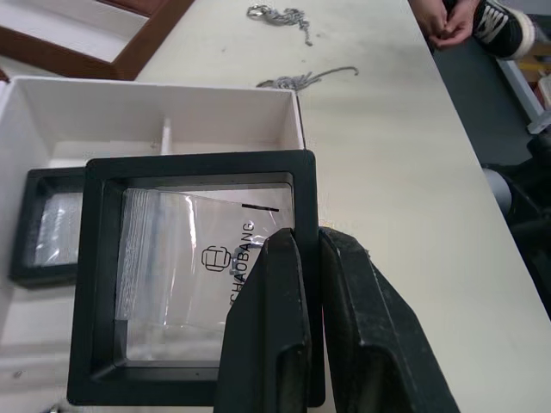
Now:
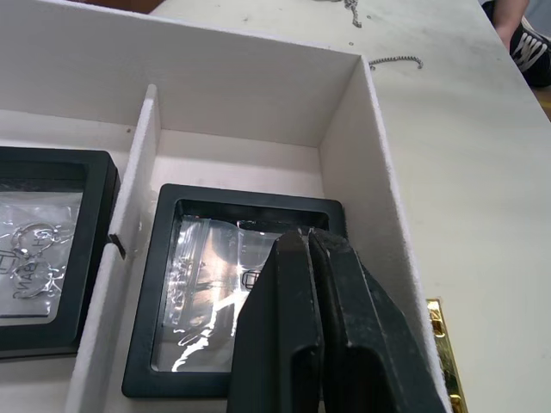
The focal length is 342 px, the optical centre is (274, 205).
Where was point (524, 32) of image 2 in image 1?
[487, 5]
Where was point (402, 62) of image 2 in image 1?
[342, 71]
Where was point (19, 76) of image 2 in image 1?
[88, 121]
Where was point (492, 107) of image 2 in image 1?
[409, 102]
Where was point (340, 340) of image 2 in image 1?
on the gripper
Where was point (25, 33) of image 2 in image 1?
[94, 99]
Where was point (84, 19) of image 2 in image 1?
[128, 89]
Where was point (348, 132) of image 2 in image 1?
[287, 140]
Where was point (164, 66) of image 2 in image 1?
[174, 109]
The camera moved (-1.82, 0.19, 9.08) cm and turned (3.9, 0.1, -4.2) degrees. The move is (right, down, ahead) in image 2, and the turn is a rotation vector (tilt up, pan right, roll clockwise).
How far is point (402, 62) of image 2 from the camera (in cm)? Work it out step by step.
Same point in image 1: (342, 71)
Lens distortion: small
Without the rotation = (342, 71) rotated by (-3.9, -0.1, 4.2) degrees = (348, 102)
Shift in x = 348 − 402 = -54 px
Pixels from centre = 348 − 274 = 74 px
Depth = (focal length × move right − pixels from centre × move ahead) / shift = (342 × (-1.82) − 74 × 9.08) / (-54) = (-622.44 − 671.92) / (-54) = -1294.36 / (-54) = 24.0 cm
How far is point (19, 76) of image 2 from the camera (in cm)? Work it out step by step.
Same point in image 1: (88, 121)
Lens distortion: small
Without the rotation = (88, 121) rotated by (-3.9, -0.1, 4.2) degrees = (96, 132)
Shift in x = 96 − 19 = 77 px
Pixels from centre = 96 − 274 = -178 px
Depth = (focal length × move right − pixels from centre × move ahead) / shift = (342 × (-1.82) − (-178) × 9.08) / 77 = (-622.44 − (-1616.24)) / 77 = 993.8 / 77 = 12.9 cm
